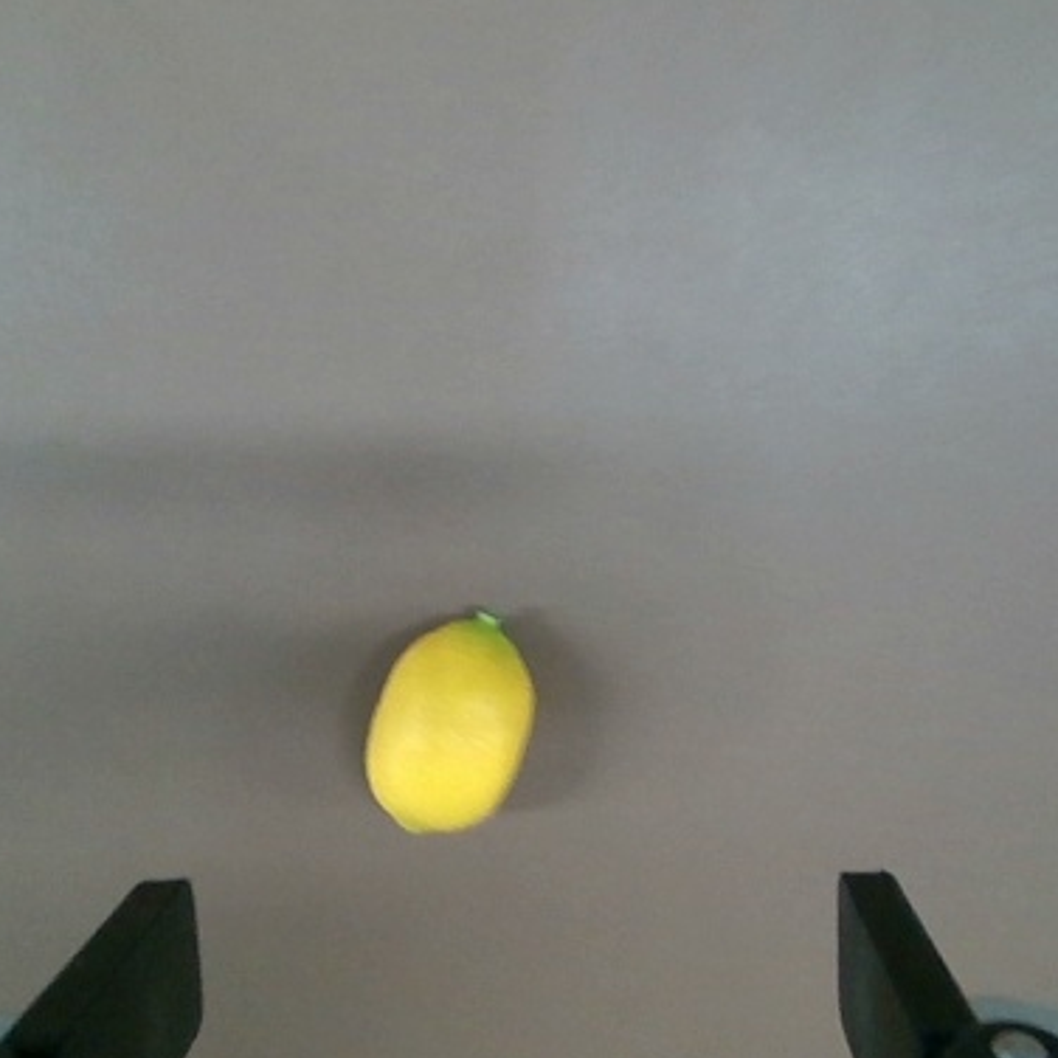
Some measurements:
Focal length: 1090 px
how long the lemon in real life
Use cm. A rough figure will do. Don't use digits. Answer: nine centimetres
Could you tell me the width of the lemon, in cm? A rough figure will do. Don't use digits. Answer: six centimetres
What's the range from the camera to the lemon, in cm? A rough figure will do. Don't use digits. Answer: forty-two centimetres
